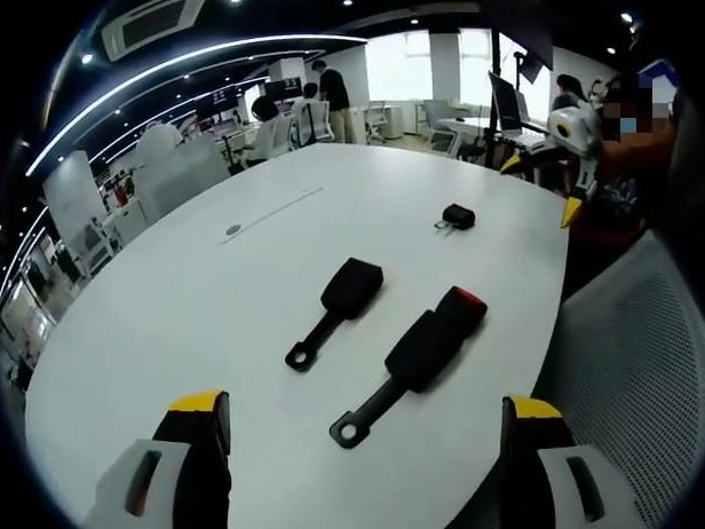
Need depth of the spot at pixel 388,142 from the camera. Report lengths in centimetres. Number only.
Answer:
366.5
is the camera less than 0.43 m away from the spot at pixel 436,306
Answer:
yes
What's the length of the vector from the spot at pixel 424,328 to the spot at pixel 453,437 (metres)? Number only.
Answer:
0.111
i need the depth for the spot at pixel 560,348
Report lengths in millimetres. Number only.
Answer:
196
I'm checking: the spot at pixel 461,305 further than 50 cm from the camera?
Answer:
no
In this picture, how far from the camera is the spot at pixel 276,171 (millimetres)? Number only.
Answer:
792
